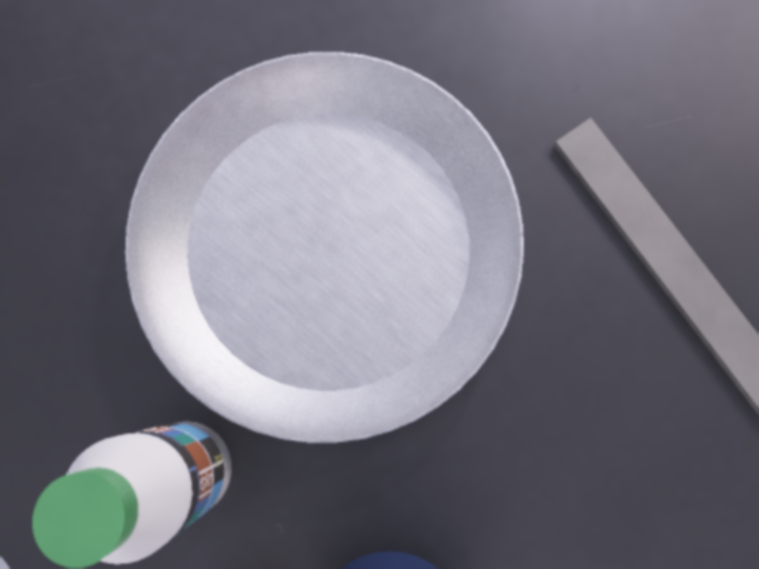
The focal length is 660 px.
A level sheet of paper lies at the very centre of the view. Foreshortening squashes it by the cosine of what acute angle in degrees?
8
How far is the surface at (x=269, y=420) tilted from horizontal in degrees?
50
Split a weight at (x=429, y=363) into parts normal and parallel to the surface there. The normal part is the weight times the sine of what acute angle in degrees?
52
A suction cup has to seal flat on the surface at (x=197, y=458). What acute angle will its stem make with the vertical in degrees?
90
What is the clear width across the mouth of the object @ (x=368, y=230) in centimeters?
19.2
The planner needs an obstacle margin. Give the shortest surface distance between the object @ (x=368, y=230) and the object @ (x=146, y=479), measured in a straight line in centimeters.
1.3
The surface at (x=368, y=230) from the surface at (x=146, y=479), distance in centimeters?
16.6
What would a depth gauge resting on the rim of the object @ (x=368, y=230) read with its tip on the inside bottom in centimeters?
2.3
